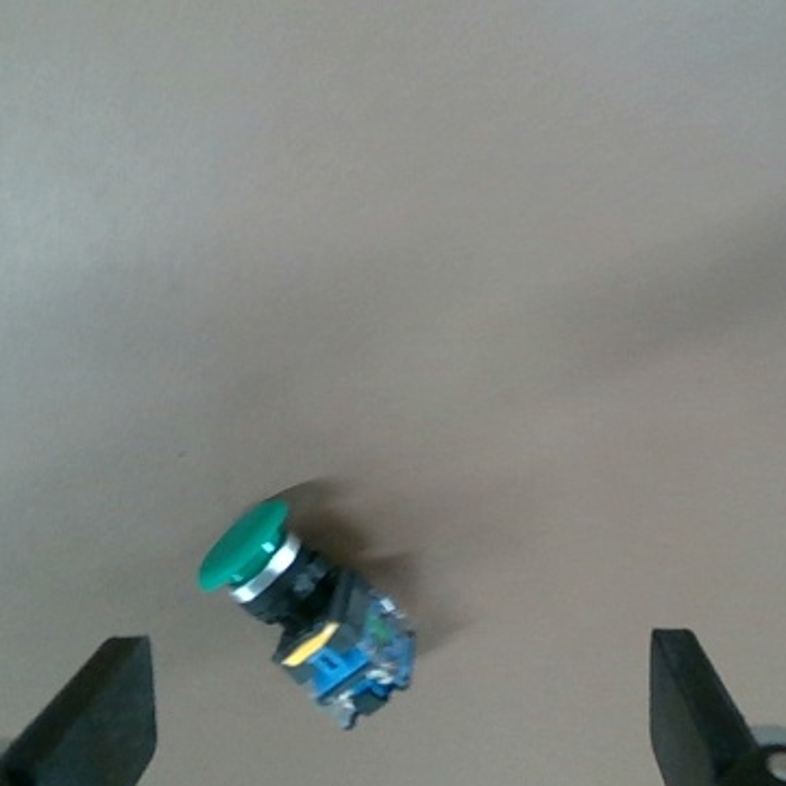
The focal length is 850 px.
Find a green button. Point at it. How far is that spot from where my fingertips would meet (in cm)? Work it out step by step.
Where the fingertips would meet: at (406, 653), depth ≈ 16.4 cm
Green button: at (238, 558), depth ≈ 27.8 cm
Forward = object depth − fingertip depth = 27.8 − 16.4 = 11.4 cm
Right of the fingertips ≈ -6.3 cm
Down from the fingertips ≈ 1.2 cm
Distance = √(forward² + right² + down²) = √(11.4² + (-6.3)² + 1.2²) = 13.1 cm
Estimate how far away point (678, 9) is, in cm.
25.8
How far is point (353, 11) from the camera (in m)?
0.258
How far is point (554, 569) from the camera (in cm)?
31.1
